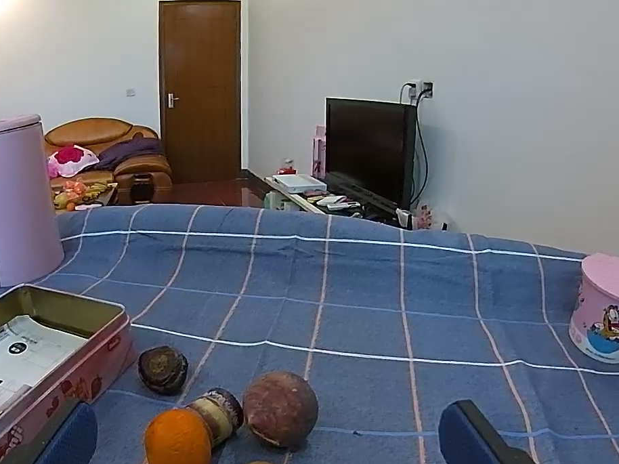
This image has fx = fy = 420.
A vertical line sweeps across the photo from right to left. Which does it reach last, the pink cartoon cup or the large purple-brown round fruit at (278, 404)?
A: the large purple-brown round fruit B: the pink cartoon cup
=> A
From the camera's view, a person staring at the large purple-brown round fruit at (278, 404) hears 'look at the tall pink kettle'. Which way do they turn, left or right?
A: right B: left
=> B
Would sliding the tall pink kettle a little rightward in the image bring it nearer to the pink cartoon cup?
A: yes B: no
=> A
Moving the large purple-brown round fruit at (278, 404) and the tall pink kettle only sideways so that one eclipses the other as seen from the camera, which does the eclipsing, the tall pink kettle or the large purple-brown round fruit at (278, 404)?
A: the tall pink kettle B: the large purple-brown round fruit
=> B
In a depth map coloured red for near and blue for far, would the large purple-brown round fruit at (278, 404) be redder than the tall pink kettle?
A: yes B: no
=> A
